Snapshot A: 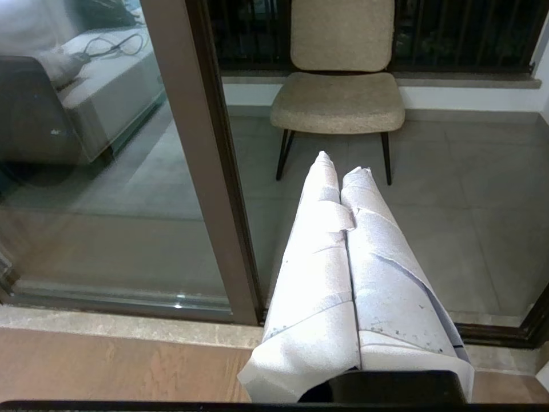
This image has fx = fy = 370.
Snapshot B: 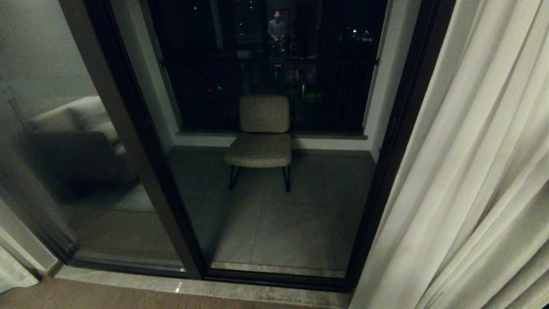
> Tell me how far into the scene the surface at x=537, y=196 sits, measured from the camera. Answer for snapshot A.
Approx. 1.65 m.
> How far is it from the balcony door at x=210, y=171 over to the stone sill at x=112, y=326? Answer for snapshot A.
Approx. 0.81 m.
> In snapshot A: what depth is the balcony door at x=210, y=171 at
Approx. 0.85 m.
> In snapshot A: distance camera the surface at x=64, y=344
Approx. 1.30 m.
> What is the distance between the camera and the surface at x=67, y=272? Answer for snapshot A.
Approx. 1.30 m.
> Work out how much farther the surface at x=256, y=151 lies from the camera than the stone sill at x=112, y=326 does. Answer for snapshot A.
Approx. 0.79 m.
